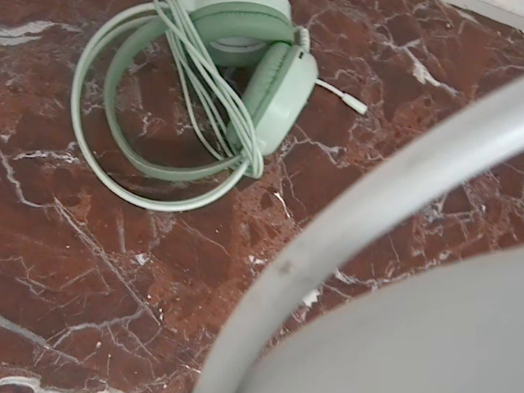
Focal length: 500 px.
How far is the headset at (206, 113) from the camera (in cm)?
43.1
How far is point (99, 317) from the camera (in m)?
0.441
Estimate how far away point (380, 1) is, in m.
0.601
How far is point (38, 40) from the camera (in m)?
0.468
